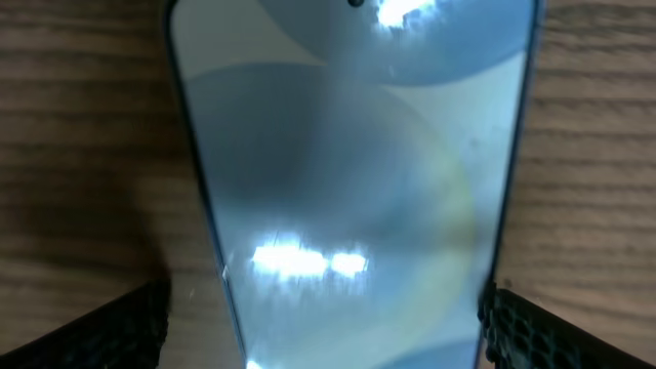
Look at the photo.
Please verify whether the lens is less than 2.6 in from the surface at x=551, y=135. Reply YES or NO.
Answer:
NO
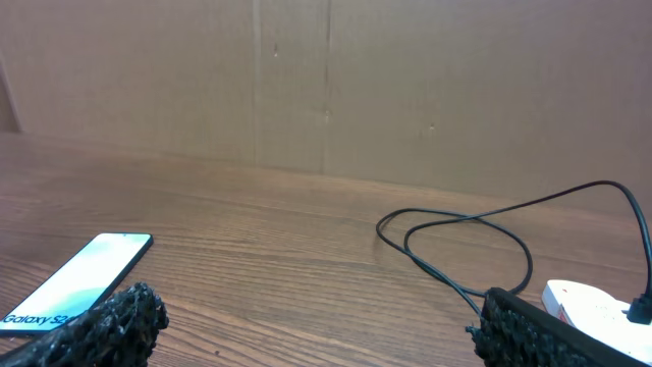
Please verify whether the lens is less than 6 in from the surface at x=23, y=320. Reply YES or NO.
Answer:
NO
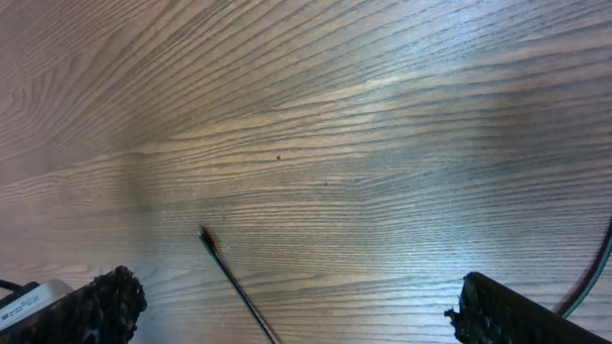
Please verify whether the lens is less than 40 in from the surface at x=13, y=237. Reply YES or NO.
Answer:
YES
